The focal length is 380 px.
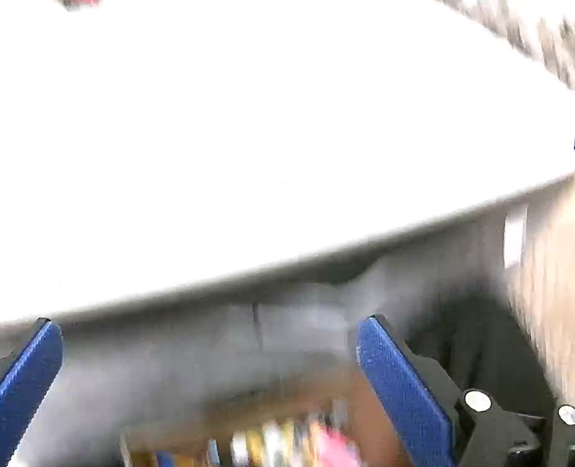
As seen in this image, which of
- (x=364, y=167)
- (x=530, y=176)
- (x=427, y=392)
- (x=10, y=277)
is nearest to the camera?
(x=427, y=392)

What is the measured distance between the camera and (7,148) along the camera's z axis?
200 mm

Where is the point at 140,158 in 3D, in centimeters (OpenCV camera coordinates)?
(-8.6, -4.5, 21.0)

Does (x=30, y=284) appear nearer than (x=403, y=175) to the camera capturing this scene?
Yes

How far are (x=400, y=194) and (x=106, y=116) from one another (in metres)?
0.201

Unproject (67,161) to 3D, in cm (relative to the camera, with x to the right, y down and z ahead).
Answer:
(-13.2, -4.4, 19.9)

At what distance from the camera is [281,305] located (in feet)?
0.842

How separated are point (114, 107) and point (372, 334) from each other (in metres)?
0.232

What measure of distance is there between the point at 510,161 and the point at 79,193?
0.316 meters

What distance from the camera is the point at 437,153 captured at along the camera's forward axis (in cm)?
26.0

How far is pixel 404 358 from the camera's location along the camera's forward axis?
0.305ft

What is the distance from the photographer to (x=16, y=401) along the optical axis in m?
0.067

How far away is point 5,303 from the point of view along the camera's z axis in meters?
0.136

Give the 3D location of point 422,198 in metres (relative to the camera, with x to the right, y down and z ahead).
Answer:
(0.084, -0.021, 0.223)

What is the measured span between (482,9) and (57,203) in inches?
67.49

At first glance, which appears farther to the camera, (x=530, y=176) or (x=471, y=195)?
(x=530, y=176)

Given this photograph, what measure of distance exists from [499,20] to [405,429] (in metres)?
1.668

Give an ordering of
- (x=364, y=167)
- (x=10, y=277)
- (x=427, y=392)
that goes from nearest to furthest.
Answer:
(x=427, y=392), (x=10, y=277), (x=364, y=167)

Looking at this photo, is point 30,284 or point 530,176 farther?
point 530,176

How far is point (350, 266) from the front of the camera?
24.0cm

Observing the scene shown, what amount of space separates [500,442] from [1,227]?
22.3 centimetres

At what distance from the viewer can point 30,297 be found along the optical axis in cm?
14.1

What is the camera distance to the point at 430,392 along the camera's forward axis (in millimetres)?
79
